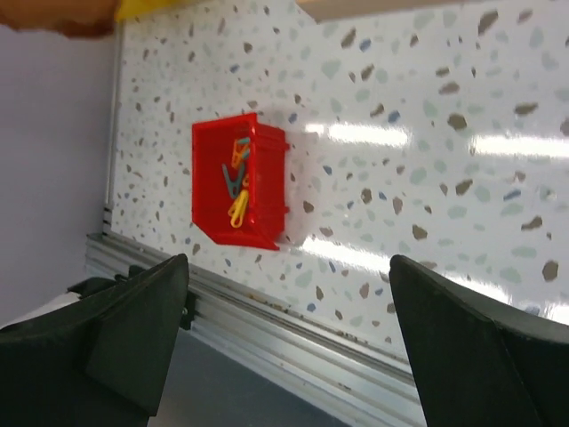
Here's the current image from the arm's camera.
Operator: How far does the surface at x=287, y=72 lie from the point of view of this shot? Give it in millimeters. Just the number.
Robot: 497
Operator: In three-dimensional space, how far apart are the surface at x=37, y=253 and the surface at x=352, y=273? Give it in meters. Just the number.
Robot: 0.696
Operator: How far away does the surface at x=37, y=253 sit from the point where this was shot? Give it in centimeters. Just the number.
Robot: 75.0
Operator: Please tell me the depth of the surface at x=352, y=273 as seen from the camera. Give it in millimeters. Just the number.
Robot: 454
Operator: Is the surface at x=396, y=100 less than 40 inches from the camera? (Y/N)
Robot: Y.
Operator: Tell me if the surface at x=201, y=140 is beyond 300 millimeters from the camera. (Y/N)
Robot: Y.
